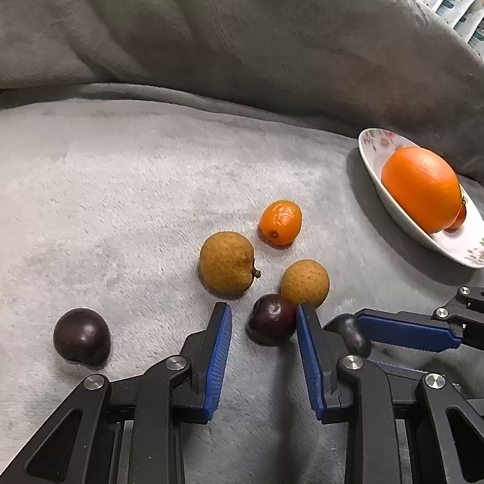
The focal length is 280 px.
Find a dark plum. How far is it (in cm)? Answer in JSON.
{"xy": [272, 319], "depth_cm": 11.6}
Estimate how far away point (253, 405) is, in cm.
10.2
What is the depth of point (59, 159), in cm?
14.0
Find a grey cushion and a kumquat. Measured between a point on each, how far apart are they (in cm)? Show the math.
Grey cushion: pixel (224, 26), depth: about 17.0 cm
Kumquat: pixel (280, 222), depth: about 15.1 cm
Difference in the image plane: about 16.5 cm
Depth difference = 17.0 - 15.1 = 1.9 cm
Total distance = sqrt(difference in the image plane^2 + depth difference^2) = sqrt(16.5^2 + 1.9^2) = 16.6 cm
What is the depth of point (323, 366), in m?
0.077
